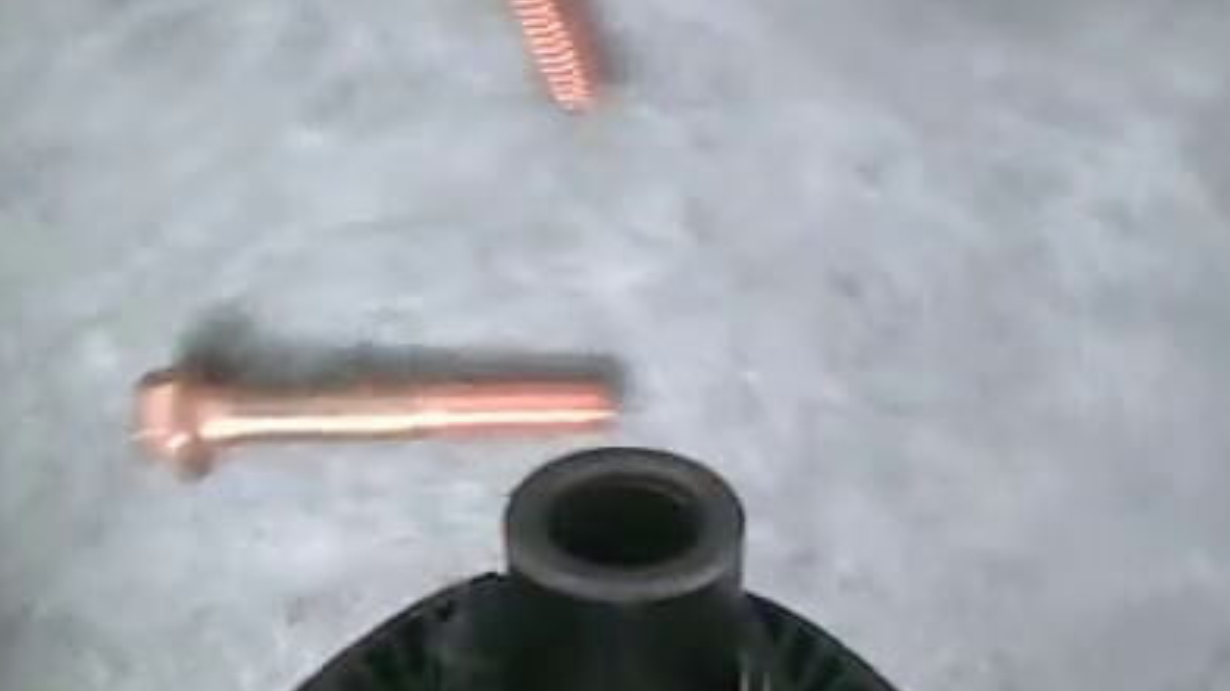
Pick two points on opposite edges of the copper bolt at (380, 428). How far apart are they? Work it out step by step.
Actual span ≈ 6.7 cm
Edge pixels: (135, 424), (564, 431)
Span in the image = sqrt((564 - 135)^2 + (431 - 424)^2) = 429 px
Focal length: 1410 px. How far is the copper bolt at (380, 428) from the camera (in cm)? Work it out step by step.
Depth = focal length * actual span / span in the image = 1410 * 6.7 / 429 = 22.0 cm
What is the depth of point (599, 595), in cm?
9.7
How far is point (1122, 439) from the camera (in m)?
0.233
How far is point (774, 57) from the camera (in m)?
0.214
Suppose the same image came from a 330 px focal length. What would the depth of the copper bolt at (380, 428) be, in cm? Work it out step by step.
Depth = focal length * actual span / span in the image = 330 * 6.7 / 429 = 5.2 cm
